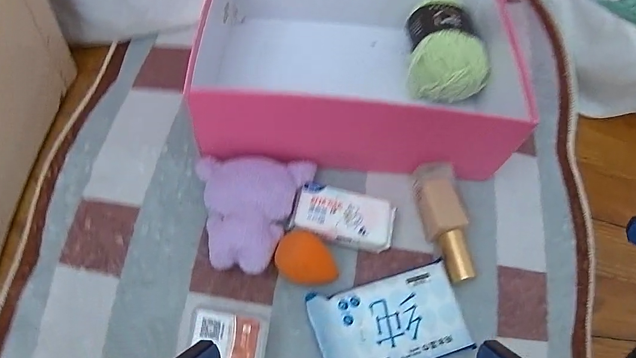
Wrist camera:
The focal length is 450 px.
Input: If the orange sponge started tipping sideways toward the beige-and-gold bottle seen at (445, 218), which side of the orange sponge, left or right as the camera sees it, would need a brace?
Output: right
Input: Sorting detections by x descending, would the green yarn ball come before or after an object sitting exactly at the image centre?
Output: before
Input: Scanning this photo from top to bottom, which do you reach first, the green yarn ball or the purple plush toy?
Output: the green yarn ball
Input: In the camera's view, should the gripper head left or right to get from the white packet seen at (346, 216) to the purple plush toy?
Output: left
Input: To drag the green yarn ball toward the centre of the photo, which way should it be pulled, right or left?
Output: left
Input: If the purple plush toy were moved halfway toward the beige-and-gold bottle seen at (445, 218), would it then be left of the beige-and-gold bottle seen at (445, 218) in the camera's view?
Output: yes
